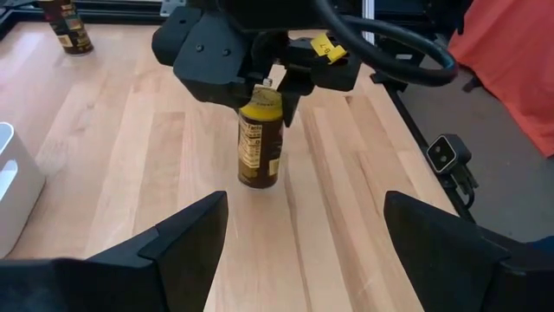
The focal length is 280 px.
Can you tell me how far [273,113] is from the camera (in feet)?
0.922

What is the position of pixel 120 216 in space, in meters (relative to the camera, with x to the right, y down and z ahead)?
(-0.189, 0.068, 0.332)

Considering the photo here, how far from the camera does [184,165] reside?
388 millimetres

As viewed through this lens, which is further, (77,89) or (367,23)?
(77,89)

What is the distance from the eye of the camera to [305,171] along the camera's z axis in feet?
1.320

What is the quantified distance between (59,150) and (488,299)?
47.6 cm

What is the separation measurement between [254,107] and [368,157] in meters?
0.230

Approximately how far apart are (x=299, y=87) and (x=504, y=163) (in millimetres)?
1888

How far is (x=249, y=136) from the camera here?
29.5cm

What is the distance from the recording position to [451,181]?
0.408 meters

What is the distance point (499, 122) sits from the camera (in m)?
1.849

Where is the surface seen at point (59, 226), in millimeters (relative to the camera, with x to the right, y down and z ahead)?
(-251, 77, 317)

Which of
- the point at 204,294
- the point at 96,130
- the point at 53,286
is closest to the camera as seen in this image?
the point at 53,286

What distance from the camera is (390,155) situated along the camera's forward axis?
43.9cm

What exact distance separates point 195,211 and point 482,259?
75 millimetres

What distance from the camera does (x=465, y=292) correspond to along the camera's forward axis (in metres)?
0.067

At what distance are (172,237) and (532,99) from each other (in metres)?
2.414

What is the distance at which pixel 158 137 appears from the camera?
16.32 inches

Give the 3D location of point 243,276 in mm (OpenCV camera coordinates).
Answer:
(-39, 127, 305)

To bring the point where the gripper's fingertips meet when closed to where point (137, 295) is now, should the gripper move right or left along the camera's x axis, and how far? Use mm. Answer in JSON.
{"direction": "left", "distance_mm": 36}

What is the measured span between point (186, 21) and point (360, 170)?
30.1 cm

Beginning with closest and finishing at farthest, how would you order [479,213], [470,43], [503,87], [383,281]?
1. [383,281]
2. [479,213]
3. [503,87]
4. [470,43]

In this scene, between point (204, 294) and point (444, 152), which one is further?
point (444, 152)

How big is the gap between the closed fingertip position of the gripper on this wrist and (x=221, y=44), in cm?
13.4

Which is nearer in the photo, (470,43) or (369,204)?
(369,204)

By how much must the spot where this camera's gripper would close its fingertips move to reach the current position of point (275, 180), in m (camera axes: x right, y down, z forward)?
(-0.015, 0.008, 0.242)

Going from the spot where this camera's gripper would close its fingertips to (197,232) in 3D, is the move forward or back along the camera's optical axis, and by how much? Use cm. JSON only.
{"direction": "back", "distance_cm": 3.3}
